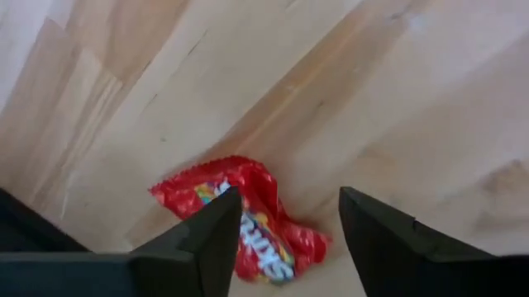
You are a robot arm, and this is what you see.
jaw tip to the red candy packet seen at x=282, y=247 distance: 3 centimeters.
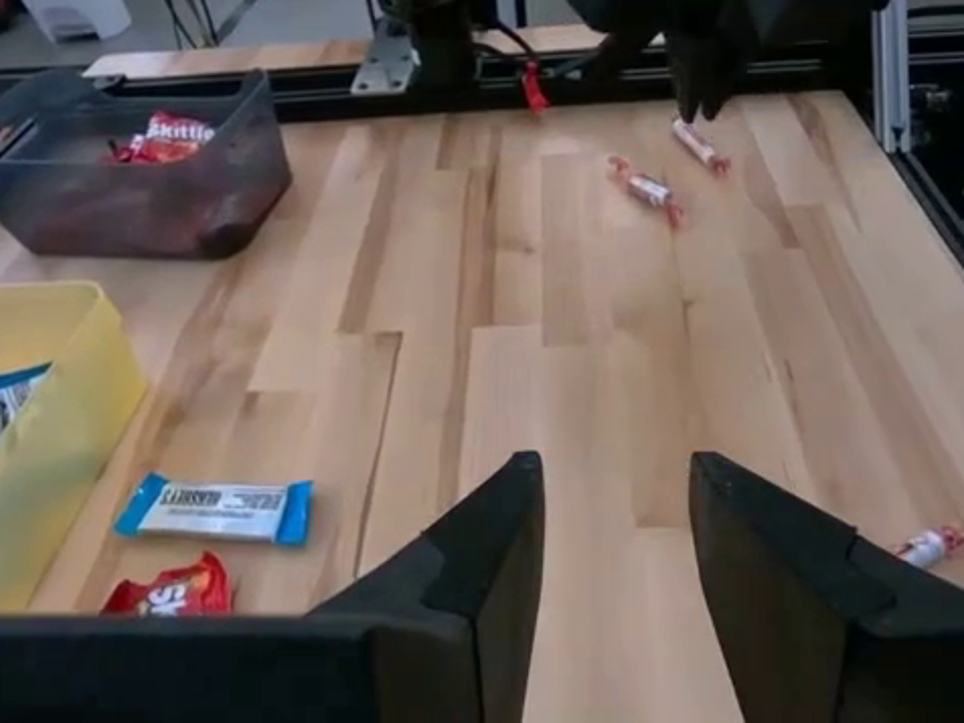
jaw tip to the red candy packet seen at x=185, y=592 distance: 27 centimeters.
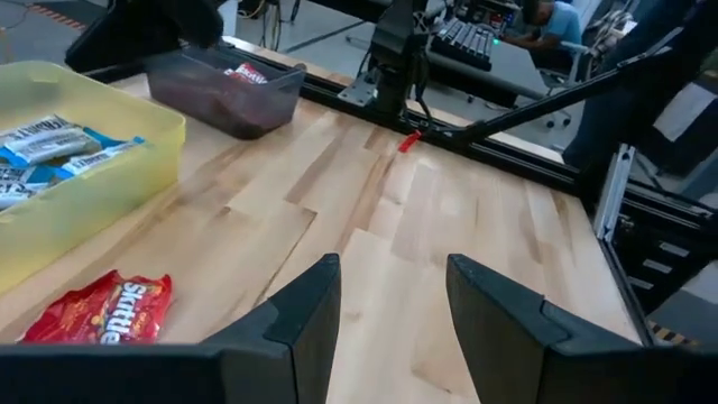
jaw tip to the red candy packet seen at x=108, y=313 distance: 23 centimeters.
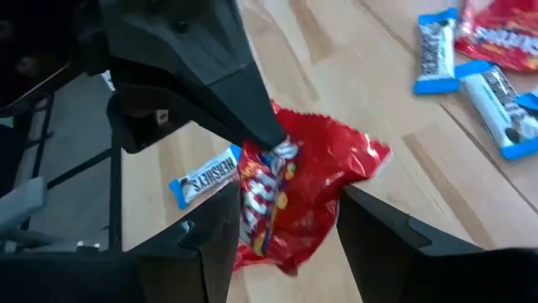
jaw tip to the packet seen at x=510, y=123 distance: 20 centimeters.
